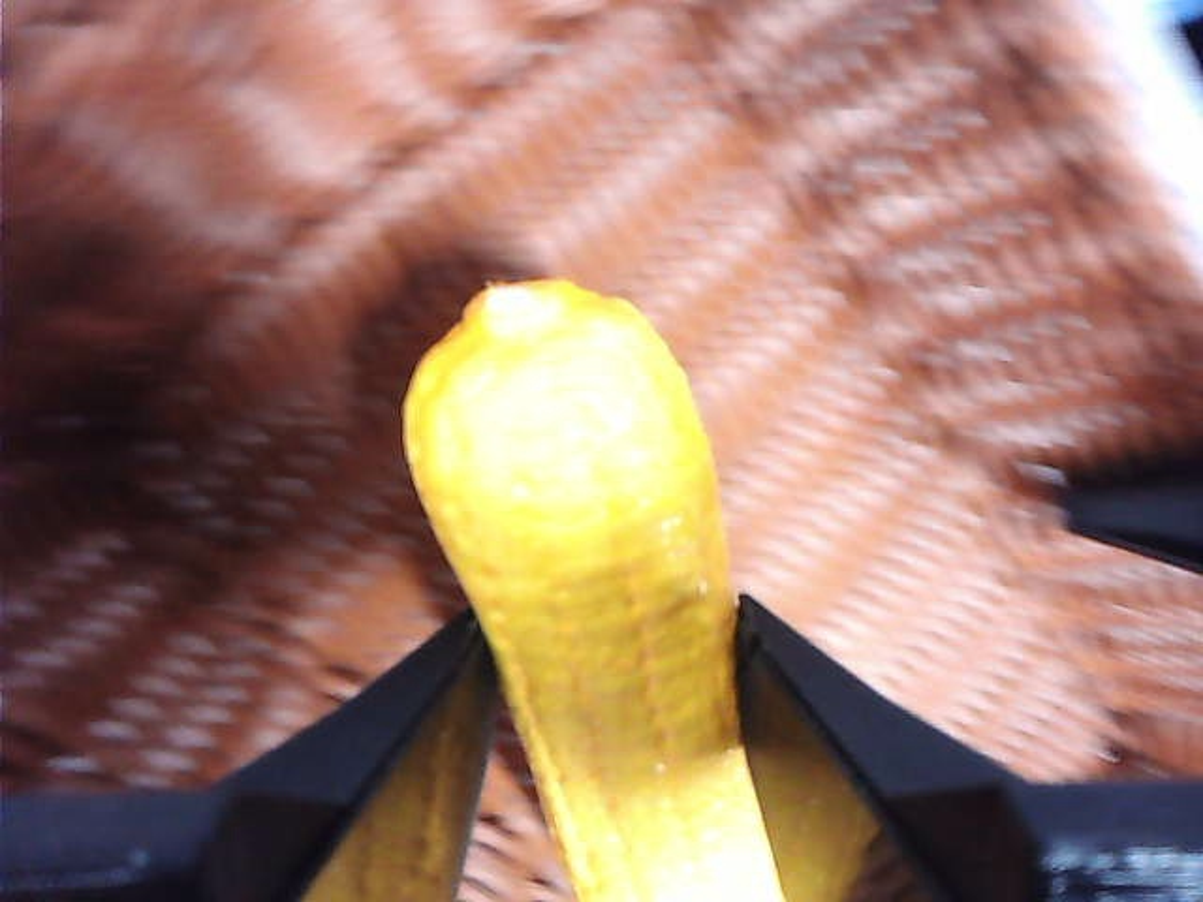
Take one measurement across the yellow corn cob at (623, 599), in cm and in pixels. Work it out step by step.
Physical size ~ 4.1 cm
Edges: (489, 644), (726, 565)
Apparent size = sqrt((726 - 489)**2 + (644 - 565)**2) = 250 px
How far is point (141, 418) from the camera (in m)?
0.152
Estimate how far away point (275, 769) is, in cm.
10.0
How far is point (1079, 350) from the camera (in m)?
0.166
